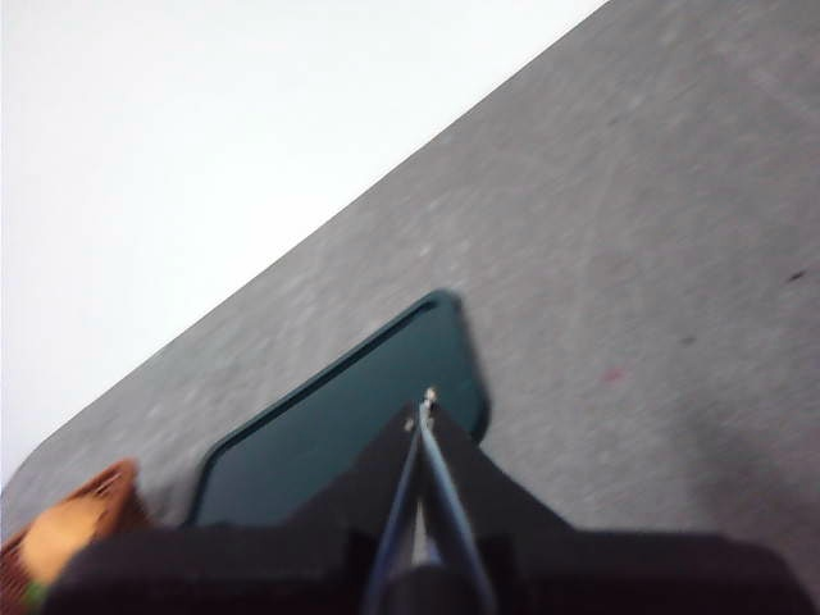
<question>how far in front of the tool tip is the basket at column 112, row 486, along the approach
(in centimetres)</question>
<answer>25.4 cm more.</answer>
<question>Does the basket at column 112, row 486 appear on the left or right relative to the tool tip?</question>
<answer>Pretty sure it's left.</answer>
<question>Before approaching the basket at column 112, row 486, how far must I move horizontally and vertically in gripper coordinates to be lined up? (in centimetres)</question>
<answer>Move 23.2 cm left and 21.2 cm down.</answer>
